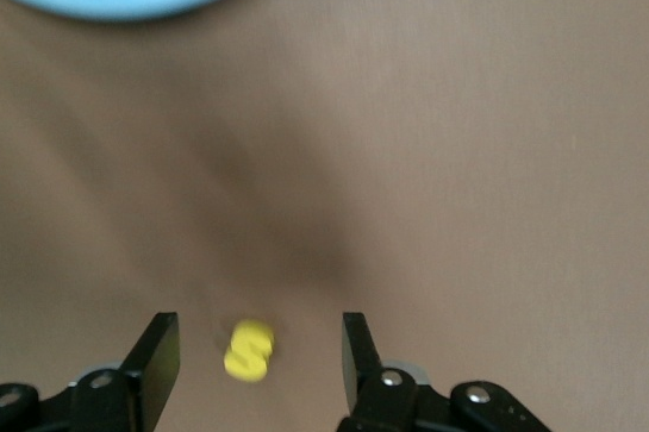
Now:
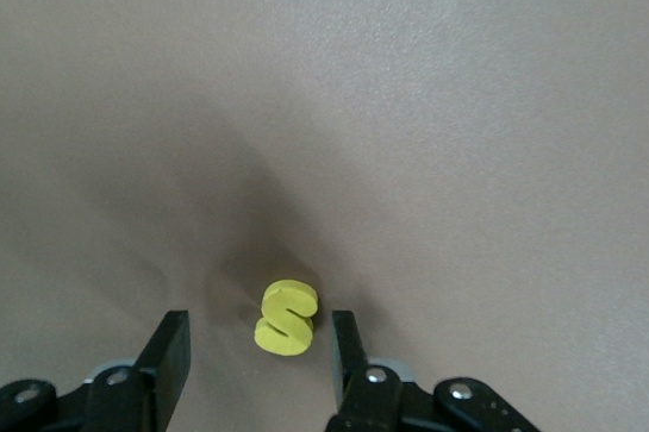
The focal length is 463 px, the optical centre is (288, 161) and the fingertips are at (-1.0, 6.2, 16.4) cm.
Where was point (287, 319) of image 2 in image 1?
[249, 352]
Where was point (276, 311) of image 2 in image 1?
[241, 344]
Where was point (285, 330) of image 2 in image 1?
[247, 361]
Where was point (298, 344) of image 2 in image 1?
[256, 374]
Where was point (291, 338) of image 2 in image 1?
[251, 368]
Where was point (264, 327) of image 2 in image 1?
[232, 357]
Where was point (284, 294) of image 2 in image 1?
[247, 331]
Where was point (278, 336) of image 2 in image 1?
[241, 365]
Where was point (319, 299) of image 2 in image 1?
[275, 337]
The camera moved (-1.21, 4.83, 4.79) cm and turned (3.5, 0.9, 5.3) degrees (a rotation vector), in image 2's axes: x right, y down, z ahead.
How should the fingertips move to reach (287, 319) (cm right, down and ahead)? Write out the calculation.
Same point in image 1: (249, 352)
Lens distortion: small
Corrected for the turn = (249, 352) rotated by (-3.5, -0.9, -5.3) degrees = (260, 389)
Parallax in y = 389 - 319 = 70 px
Pixels from centre = 389 - 161 = 228 px
Depth = (focal length * move down - pixels from centre * move ahead) / parallax = (463 * 4.83 - 228 * 4.79) / 70 = (2236.29 - 1092.12) / 70 = 1144.17 / 70 = 16.3 cm
Right of the camera = (x - centre x) * depth / focal length = (287 - 288) * 16.3 / 463 = 0.0 cm
Down from the camera = (y - centre y) * depth / focal length = (319 - 161) * 16.3 / 463 = 5.6 cm
From the fingertips = (right, down, depth) - fingertips = (0.0, 5.6, 16.3) - (-1.0, 6.2, 16.4) = (1.0, -0.6, -0.1) cm
Would the fingertips close on that exact spot? yes
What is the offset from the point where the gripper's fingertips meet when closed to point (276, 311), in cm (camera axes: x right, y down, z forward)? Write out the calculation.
Same point in image 1: (241, 344)
Lens distortion: small
Corrected for the turn = (241, 344) rotated by (-3.5, -0.9, -5.3) degrees = (251, 382)
Parallax in y = 382 - 311 = 71 px
Pixels from centre = 382 - 161 = 221 px
Depth = (focal length * move down - pixels from centre * move ahead) / parallax = (463 * 4.83 - 221 * 4.79) / 71 = (2236.29 - 1058.59) / 71 = 1177.7 / 71 = 16.6 cm
Right of the camera = (x - centre x) * depth / focal length = (276 - 288) * 16.6 / 463 = -0.4 cm
Down from the camera = (y - centre y) * depth / focal length = (311 - 161) * 16.6 / 463 = 5.4 cm
From the fingertips = (right, down, depth) - fingertips = (-0.4, 5.4, 16.6) - (-1.0, 6.2, 16.4) = (0.6, -0.8, 0.2) cm
Would the fingertips close on that exact spot? yes
